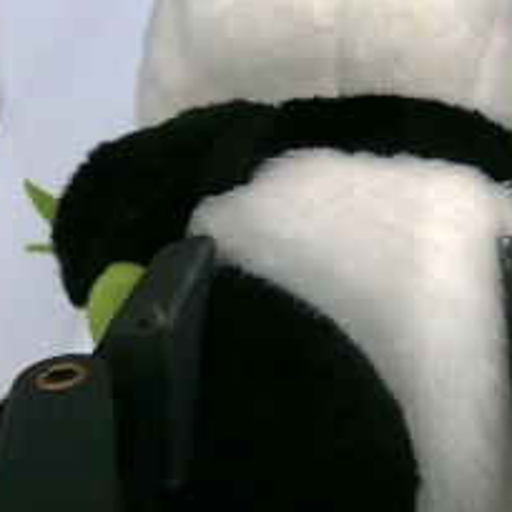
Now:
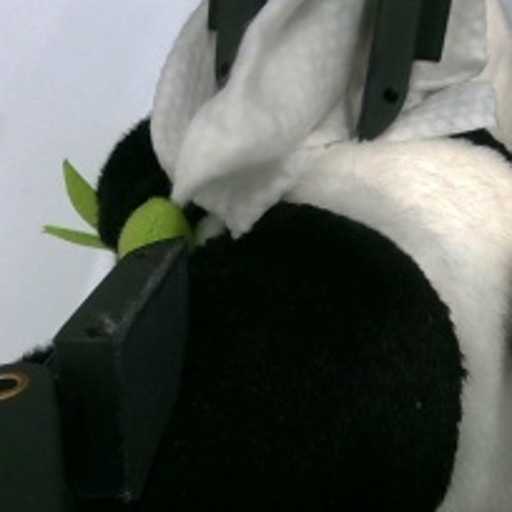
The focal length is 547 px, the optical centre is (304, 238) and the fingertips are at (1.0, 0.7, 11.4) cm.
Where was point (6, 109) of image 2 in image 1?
[17, 97]
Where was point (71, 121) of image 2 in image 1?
[79, 109]
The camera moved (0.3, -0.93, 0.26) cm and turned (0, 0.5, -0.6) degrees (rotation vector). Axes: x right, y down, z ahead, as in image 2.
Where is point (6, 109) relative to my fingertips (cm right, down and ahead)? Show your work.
In image 1: (17, 97)
Lens distortion: small
Without the rotation = (17, 97) rotated by (0, -0.5, 0.6) degrees = (12, 93)
Shift in y = 93 - 109 = -16 px
Pixels from centre = 93 - 238 = -145 px
Depth = (focal length · move down - pixels from centre · move ahead) / shift = (547 · (-0.93) - (-145) · 0.26) / (-16) = (-508.71 - (-37.7)) / (-16) = -471.01 / (-16) = 29.4 cm
Right of the camera ≈ -16.2 cm
Down from the camera ≈ -7.0 cm
From the fingertips = (right, down, depth) - fingertips = (-16.2, -7.0, 29.4) - (1.0, 0.7, 11.4) = (-17.2, -7.7, 18.0) cm
Between the fingers? no
